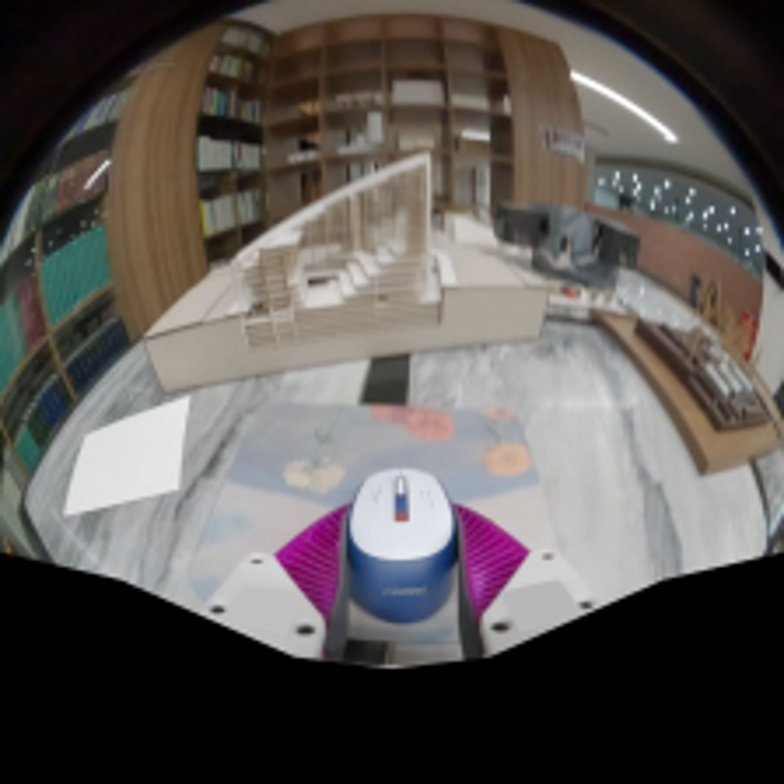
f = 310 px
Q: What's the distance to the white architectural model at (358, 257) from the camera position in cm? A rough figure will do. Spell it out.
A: Thirty-eight centimetres
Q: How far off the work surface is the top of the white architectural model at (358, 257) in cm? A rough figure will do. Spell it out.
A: Twenty-two centimetres
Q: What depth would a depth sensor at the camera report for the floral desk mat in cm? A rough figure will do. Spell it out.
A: Twenty-four centimetres
